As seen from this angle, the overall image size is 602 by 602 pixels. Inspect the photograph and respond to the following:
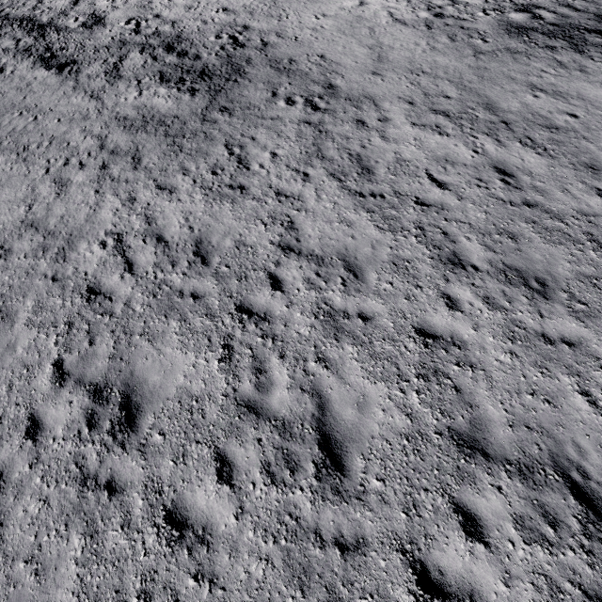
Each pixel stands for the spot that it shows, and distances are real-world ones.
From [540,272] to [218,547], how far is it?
28.4ft

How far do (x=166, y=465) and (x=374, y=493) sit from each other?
3737 mm

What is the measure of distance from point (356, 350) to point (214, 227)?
540cm

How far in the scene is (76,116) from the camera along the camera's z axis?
13039mm

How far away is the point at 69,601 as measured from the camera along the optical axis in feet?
15.2

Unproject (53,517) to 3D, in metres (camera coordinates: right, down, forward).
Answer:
(-4.31, 3.77, 5.23)

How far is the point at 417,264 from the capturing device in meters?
7.46

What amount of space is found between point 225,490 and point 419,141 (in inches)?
444

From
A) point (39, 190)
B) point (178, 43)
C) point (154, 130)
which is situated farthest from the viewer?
point (178, 43)

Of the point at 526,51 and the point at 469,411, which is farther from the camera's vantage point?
the point at 526,51

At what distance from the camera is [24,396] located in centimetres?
645

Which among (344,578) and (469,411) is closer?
(344,578)

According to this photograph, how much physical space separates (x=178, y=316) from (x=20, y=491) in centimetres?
416

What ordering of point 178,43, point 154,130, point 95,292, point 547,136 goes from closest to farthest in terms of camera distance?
1. point 95,292
2. point 547,136
3. point 154,130
4. point 178,43

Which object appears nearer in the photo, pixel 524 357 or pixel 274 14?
pixel 524 357

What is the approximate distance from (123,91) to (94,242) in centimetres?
976

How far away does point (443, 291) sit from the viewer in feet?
23.0

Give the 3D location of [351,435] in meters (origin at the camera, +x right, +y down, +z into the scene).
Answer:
(0.93, 2.47, 5.55)

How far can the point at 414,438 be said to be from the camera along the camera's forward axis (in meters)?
5.44

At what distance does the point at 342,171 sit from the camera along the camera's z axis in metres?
9.61

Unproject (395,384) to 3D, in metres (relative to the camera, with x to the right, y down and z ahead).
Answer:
(1.88, 1.65, 5.97)

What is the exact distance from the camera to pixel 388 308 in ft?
22.6

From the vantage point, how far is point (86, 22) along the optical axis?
65.4 feet
